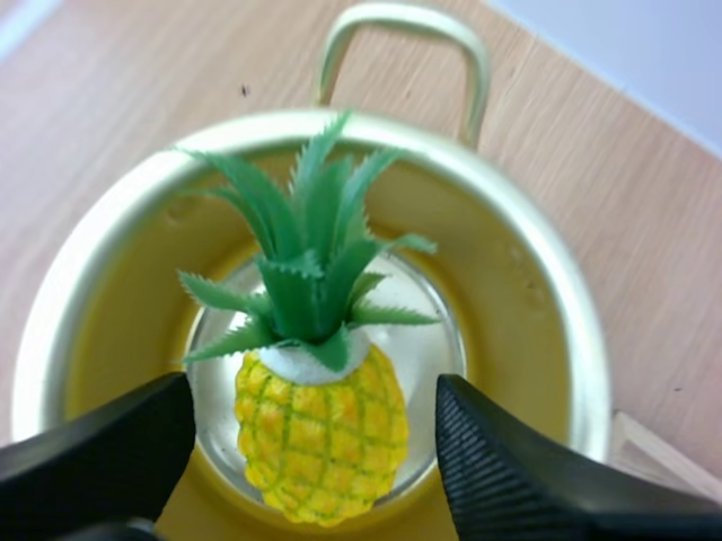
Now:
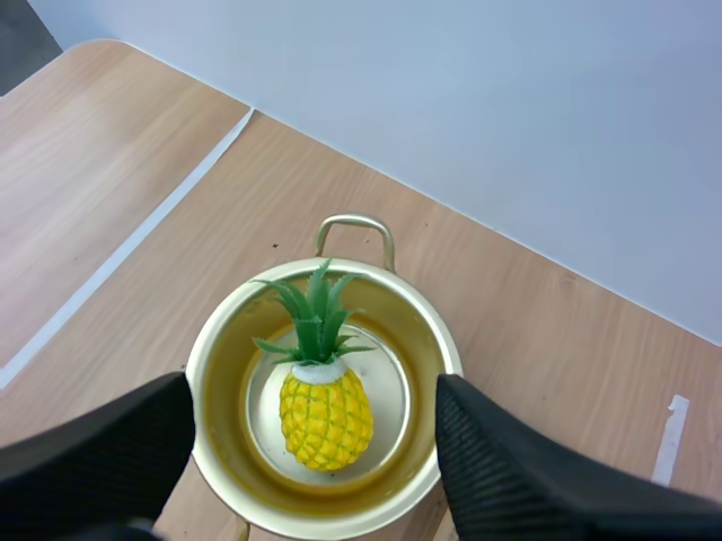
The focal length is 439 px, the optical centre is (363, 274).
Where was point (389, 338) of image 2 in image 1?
[440, 274]
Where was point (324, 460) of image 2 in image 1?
[315, 516]
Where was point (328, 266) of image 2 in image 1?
[343, 130]
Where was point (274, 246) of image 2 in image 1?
[243, 91]
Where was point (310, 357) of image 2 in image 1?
[296, 334]
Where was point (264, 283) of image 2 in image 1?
[203, 160]
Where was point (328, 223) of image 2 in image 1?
[349, 28]
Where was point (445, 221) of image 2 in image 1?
[543, 68]
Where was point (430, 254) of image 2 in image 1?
[514, 125]
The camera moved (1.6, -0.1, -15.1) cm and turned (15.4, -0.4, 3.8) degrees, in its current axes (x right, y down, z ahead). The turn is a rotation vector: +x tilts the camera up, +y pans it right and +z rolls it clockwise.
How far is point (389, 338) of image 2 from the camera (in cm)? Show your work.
In image 1: (440, 274)
Lens distortion: small
With the camera's turn undone = (440, 274) rotated by (-15.4, 0.4, -3.8) degrees = (450, 389)
Parallax in x = 450 - 389 = 61 px
Pixels from centre = 450 - 363 = 87 px
Depth = (focal length * move right - pixels from centre * move ahead) / parallax = (439 * 1.6 - 87 * (-15.1)) / 61 = (702.4 - (-1313.7)) / 61 = 2016.1 / 61 = 33.1 cm
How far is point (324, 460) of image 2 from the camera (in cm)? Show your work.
In image 1: (315, 516)
Lens distortion: small
With the camera's turn undone = (315, 516) rotated by (-15.4, 0.4, -3.8) degrees = (332, 705)
Parallax in y = 705 - 460 = 245 px
Pixels from centre = 705 - 274 = 431 px
Depth = (focal length * move down - pixels from centre * move ahead) / parallax = (439 * (-0.1) - 431 * (-15.1)) / 245 = (-43.9 - (-6508.1)) / 245 = 6464.2 / 245 = 26.4 cm
